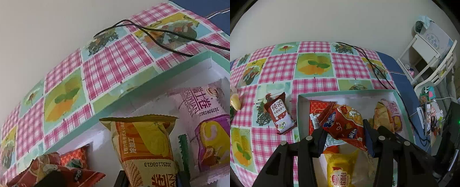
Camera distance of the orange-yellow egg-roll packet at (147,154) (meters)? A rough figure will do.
0.10 m.
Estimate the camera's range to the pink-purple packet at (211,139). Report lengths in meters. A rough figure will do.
0.11 m.
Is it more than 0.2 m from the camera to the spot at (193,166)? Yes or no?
No.
